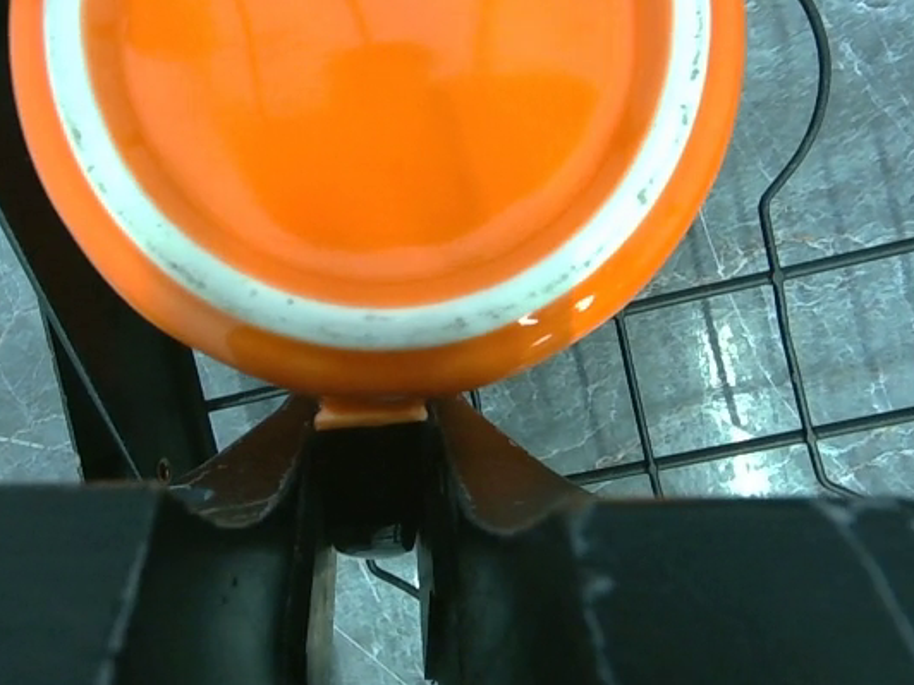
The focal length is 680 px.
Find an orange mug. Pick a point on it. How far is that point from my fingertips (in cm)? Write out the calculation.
Where the fingertips would meet: pixel (378, 368), depth ≈ 14.9 cm
Orange mug: pixel (382, 127), depth ≈ 8.1 cm
Ahead = object depth - fingertip depth = 8.1 - 14.9 = -6.8 cm
Right of the fingertips ≈ 0.1 cm
Down from the fingertips ≈ -3.7 cm
Straight-line distance = √(ahead² + right² + down²) = √((-6.8)² + 0.1² + (-3.7)²) = 7.7 cm
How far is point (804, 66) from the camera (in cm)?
16.8
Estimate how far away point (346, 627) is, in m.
0.190
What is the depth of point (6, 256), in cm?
19.8
